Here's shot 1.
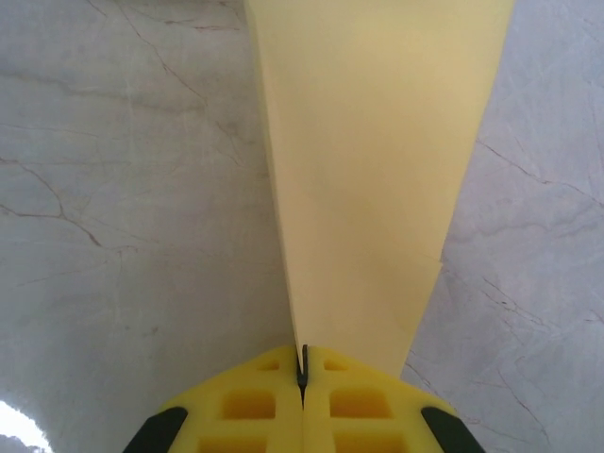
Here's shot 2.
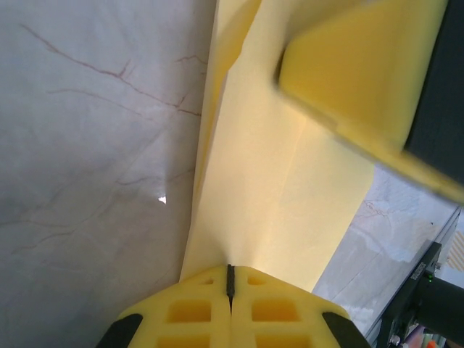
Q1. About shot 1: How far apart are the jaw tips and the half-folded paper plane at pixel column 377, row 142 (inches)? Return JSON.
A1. {"value_in": 3}

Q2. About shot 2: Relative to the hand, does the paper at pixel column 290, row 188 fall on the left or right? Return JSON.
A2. {"value": "right"}

